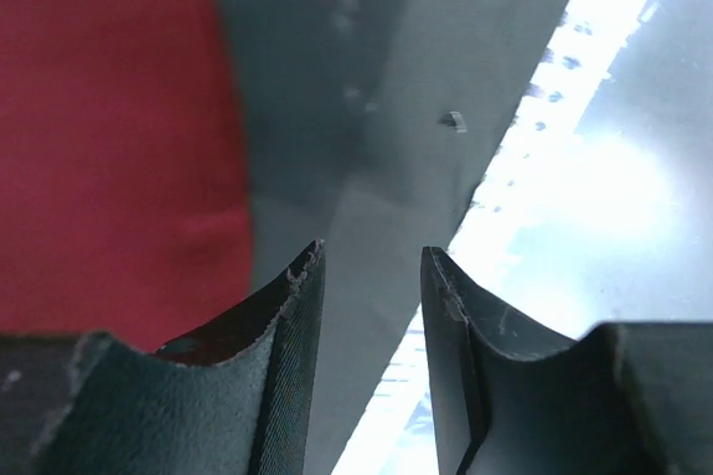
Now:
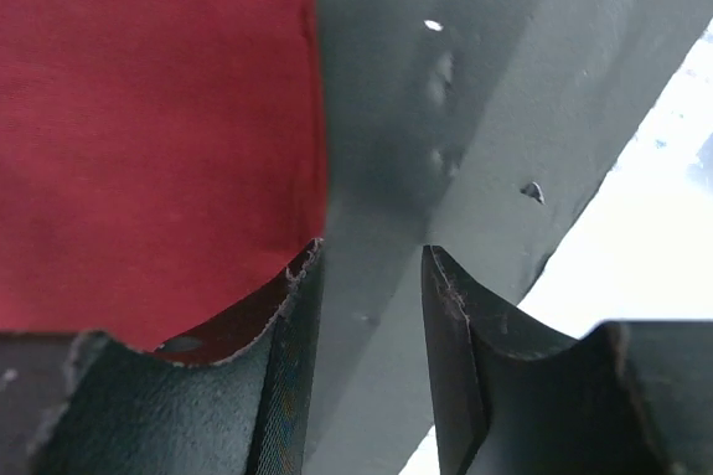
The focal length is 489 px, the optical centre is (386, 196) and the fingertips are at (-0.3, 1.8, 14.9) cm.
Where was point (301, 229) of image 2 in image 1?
[226, 187]
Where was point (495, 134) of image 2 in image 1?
[408, 64]
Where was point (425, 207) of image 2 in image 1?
[347, 146]
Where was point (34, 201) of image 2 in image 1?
out of view
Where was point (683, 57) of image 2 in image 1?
out of view
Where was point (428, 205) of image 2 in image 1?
[349, 143]
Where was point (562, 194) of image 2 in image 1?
[481, 120]
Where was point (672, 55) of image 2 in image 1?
out of view
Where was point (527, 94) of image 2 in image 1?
[435, 20]
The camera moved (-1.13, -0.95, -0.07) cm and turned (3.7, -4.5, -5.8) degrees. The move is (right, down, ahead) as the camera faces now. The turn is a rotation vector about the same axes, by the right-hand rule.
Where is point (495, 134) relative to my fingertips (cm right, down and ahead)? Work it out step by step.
In image 1: (408, 64)
Lens distortion: small
Corrected for the turn = (408, 64) rotated by (-3.7, 4.5, 5.8) degrees = (458, 101)
Shift in x = 458 - 495 = -37 px
Pixels from centre = 458 - 386 = 72 px
Depth = (focal length * move right - pixels from centre * move ahead) / shift = (489 * (-1.13) - 72 * (-0.07)) / (-37) = (-552.57 - (-5.04)) / (-37) = -547.53 / (-37) = 14.8 cm
Right of the camera = (x - centre x) * depth / focal length = (495 - 386) * 14.8 / 489 = 3.3 cm
Down from the camera = (y - centre y) * depth / focal length = (134 - 196) * 14.8 / 489 = -1.9 cm
From the fingertips = (right, down, depth) - fingertips = (3.3, -1.9, 14.8) - (-0.3, 1.8, 14.9) = (3.6, -3.7, -0.1) cm
Is that point where the fingertips would close? no
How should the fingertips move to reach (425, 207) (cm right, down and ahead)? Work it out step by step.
In image 1: (347, 146)
Lens distortion: small
Corrected for the turn = (347, 146) rotated by (-3.7, 4.5, 5.8) degrees = (389, 176)
Shift in x = 389 - 425 = -36 px
Pixels from centre = 389 - 386 = 3 px
Depth = (focal length * move right - pixels from centre * move ahead) / shift = (489 * (-1.13) - 3 * (-0.07)) / (-36) = (-552.57 - (-0.21)) / (-36) = -552.36 / (-36) = 15.3 cm
Right of the camera = (x - centre x) * depth / focal length = (425 - 386) * 15.3 / 489 = 1.2 cm
Down from the camera = (y - centre y) * depth / focal length = (207 - 196) * 15.3 / 489 = 0.3 cm
From the fingertips = (right, down, depth) - fingertips = (1.2, 0.3, 15.3) - (-0.3, 1.8, 14.9) = (1.5, -1.5, 0.4) cm
Is that point where the fingertips would close? maybe
